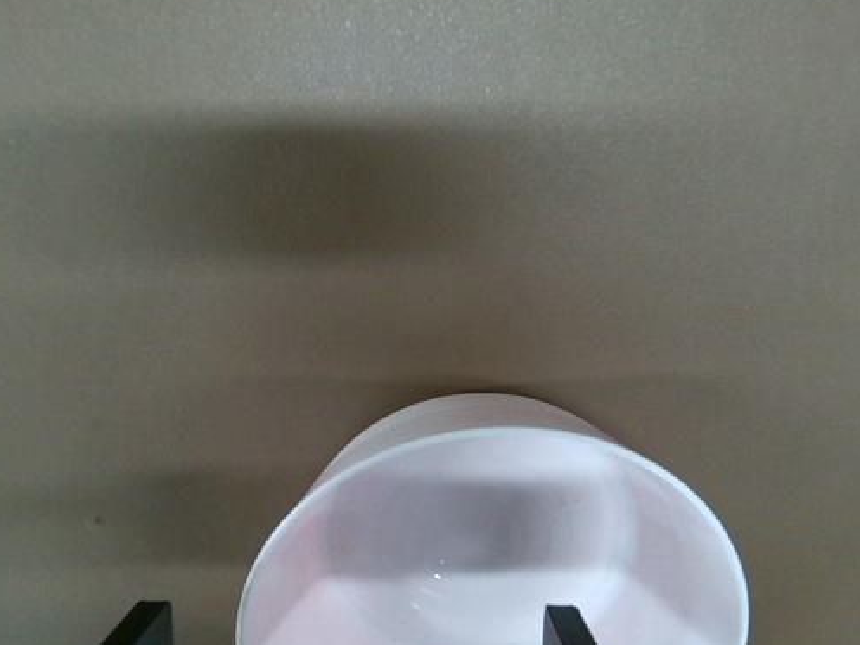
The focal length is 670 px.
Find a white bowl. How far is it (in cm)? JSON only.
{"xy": [478, 509], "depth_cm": 19.7}
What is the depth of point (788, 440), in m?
0.19
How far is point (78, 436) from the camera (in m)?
0.19
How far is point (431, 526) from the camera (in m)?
0.20
